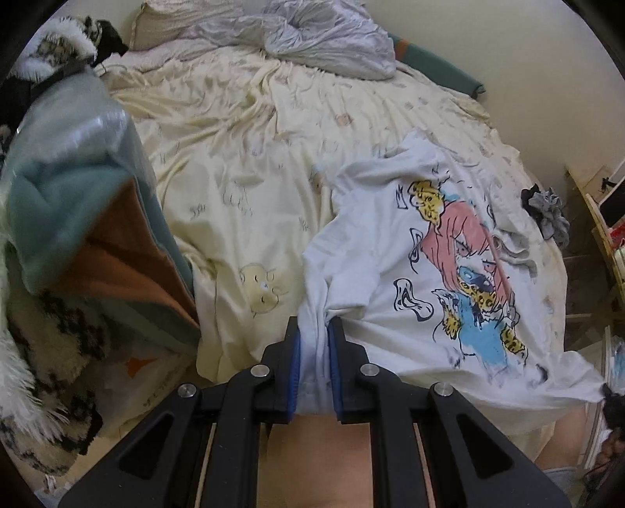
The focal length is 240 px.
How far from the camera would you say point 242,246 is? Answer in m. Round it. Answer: 0.25 m
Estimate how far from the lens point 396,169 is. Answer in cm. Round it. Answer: 38 cm
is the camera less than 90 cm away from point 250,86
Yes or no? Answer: yes
